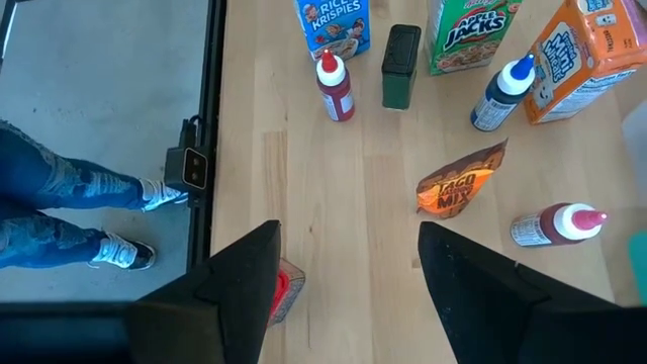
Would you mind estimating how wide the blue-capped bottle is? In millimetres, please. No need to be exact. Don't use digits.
Thirty-two millimetres.
